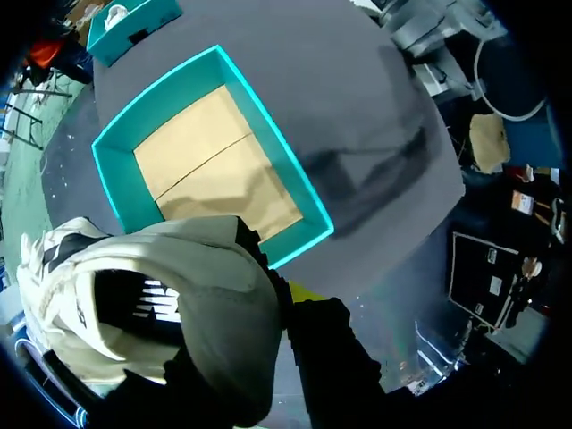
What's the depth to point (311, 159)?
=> ~398 mm
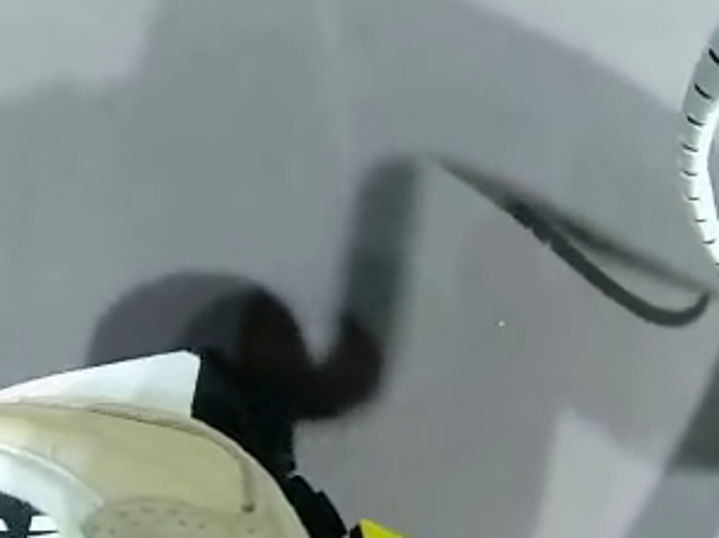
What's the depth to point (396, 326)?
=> ~180 mm
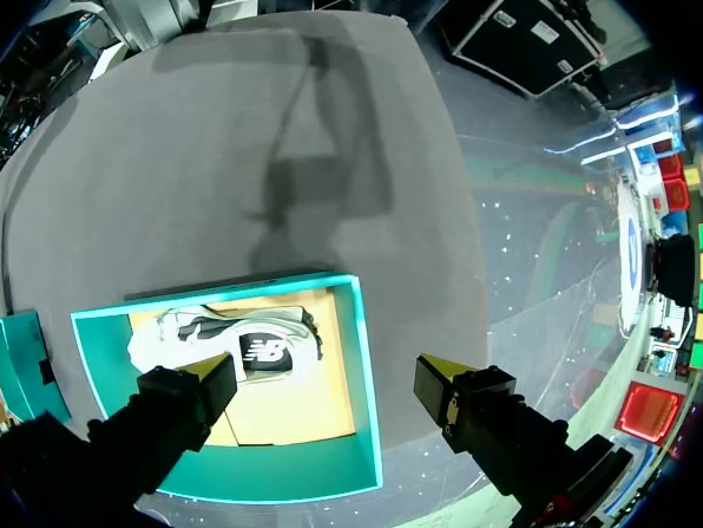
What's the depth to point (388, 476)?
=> ~863 mm
